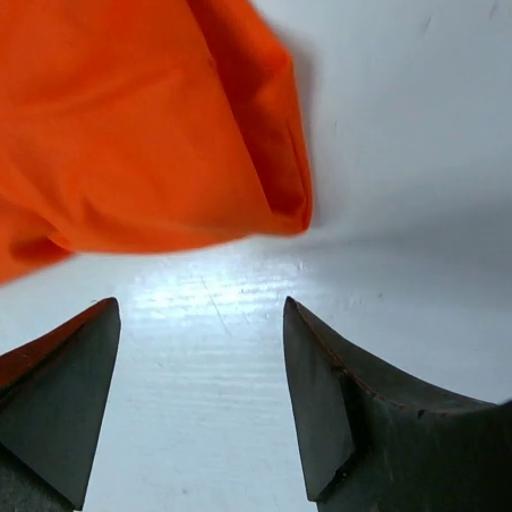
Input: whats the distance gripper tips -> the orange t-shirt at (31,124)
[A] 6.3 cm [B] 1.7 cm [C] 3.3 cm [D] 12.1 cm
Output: D
